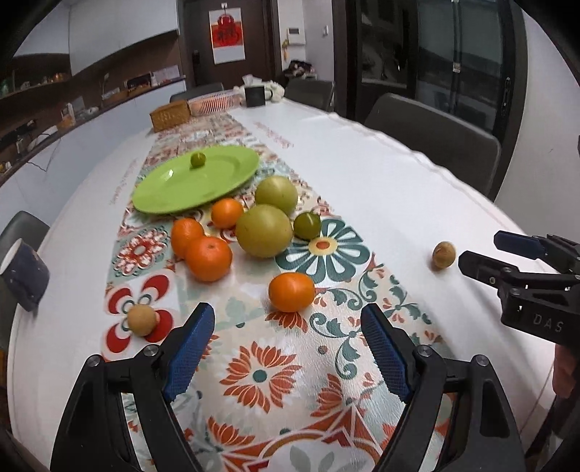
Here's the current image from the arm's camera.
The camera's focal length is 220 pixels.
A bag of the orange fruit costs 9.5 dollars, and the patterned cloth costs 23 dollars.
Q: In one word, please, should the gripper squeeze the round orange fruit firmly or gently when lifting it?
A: Gently
Q: What distance is point (x=108, y=143) from the camera at?
A: 51.7 inches
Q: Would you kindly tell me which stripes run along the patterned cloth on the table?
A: No stripes, it has flowers.
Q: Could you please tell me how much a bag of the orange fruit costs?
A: 9.5 dollars
Q: Work out which of point (x=104, y=230) and the oranges at (x=208, y=258) is closer to the camera.
A: The oranges at (x=208, y=258)
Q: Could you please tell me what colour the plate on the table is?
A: The plate is green.
Q: Is the green plate at (x=174, y=196) or is point (x=406, y=321) the farther one from the camera?
A: The green plate at (x=174, y=196)
